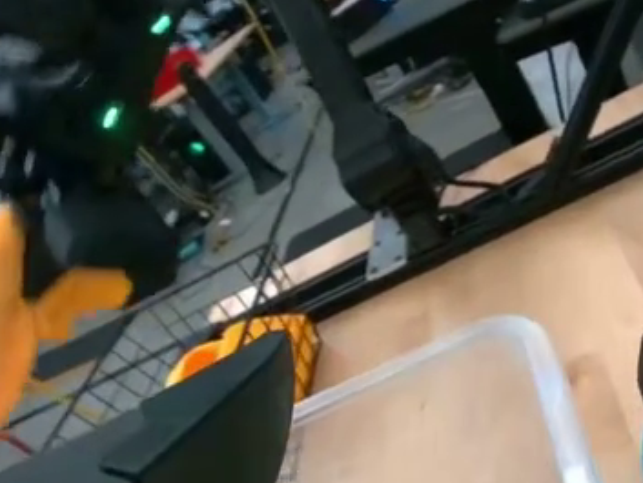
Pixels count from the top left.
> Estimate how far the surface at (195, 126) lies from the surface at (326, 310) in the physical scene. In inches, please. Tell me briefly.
About 182.4 in.
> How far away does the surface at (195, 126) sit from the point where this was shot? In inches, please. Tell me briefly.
About 200.6 in.
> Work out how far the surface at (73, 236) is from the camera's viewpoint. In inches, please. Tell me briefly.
About 12.6 in.
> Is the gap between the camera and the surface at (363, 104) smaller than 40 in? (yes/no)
yes
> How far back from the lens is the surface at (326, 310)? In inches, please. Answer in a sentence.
It's about 27.0 in away.
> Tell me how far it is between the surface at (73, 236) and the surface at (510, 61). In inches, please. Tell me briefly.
Looks like 32.3 in.
